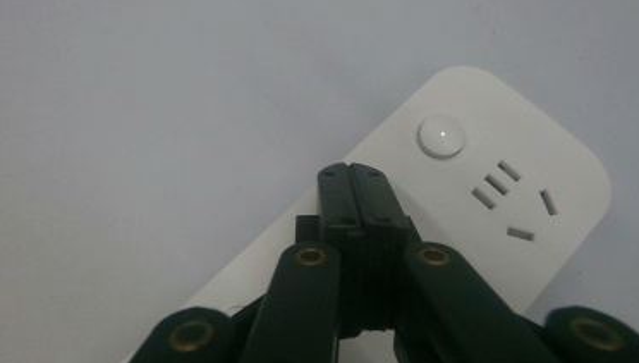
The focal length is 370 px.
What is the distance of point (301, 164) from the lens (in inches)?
5.90

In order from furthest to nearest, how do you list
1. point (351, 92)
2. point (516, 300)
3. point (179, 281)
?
point (351, 92) → point (179, 281) → point (516, 300)

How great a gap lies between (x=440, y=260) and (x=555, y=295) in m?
0.099

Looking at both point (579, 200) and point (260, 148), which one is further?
point (260, 148)

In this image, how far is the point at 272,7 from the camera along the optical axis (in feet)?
0.566

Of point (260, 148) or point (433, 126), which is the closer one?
point (433, 126)

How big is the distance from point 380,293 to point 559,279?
102 mm

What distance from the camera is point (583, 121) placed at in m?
0.159

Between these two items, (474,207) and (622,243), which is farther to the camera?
(622,243)

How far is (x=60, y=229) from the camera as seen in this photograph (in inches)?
5.48

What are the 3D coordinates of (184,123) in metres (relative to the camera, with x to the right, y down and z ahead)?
(-0.057, -0.025, 0.154)

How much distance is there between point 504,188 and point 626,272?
6.9cm

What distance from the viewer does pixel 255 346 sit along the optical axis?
1.91 inches

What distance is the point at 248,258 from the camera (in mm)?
108

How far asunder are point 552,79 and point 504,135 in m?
0.069

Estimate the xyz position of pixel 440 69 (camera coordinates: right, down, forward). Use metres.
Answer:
(0.053, -0.049, 0.165)

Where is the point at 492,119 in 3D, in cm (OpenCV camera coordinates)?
(5.6, -2.0, 12.2)

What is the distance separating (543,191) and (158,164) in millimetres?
137

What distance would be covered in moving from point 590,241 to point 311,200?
11.5 cm

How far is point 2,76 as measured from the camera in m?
0.158

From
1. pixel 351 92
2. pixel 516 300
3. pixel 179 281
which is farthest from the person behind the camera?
pixel 351 92

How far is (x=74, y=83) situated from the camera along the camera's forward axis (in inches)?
6.22

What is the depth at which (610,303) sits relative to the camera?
138mm
